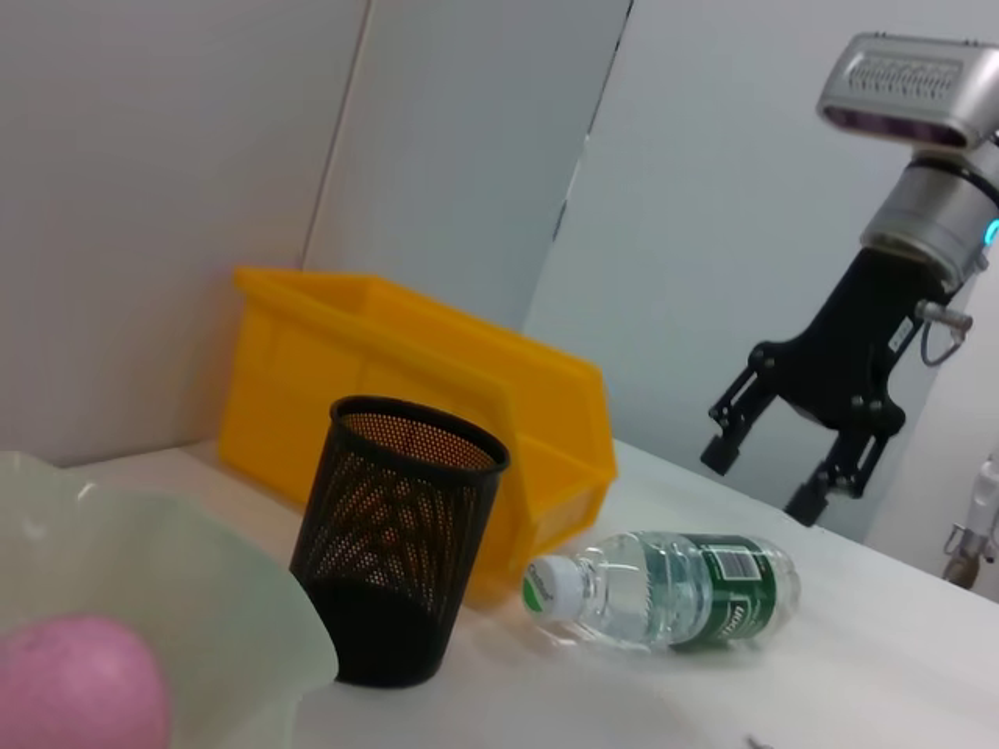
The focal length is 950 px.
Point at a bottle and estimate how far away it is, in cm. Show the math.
Position in the image: (671, 587)
Opposite edges: (658, 648), (664, 533)
Span in the image = √((664 - 658)² + (648 - 533)²) = 115 px
Real span ≈ 6.1 cm
Distance = focal length · real span / span in the image = 950 · 6.1 / 115 = 50.4 cm
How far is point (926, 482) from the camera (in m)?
2.482
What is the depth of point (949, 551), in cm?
237.7
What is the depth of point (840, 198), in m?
0.902
